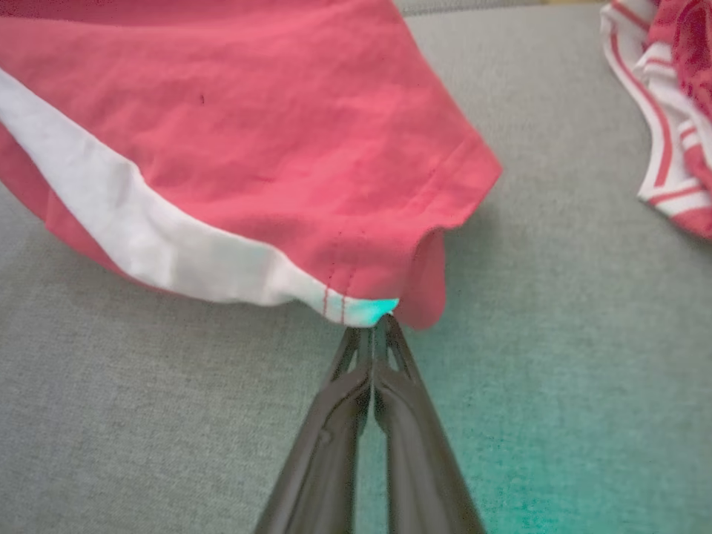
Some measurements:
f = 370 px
excess range of the point at column 710, row 503 relative to the point at column 445, row 489: 1.2 in
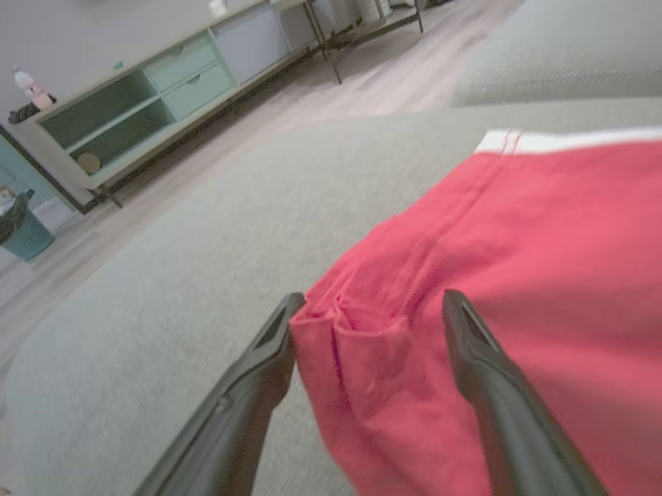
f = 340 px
excess range of the point at column 202, row 77 relative to the point at column 577, row 196: 77.2 in
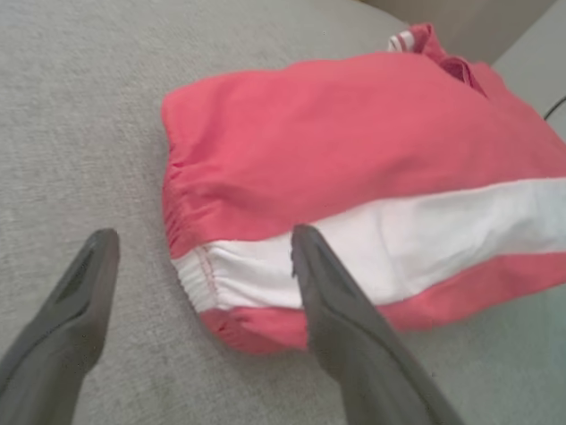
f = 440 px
excess range of the point at column 295, row 318 relative to the point at column 309, row 250: 1.4 in
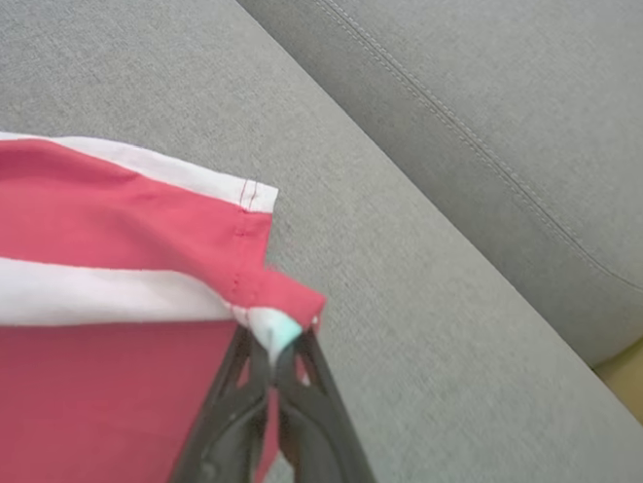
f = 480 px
excess range of the point at column 625, row 23 relative to the point at column 365, row 392: 12.1 in
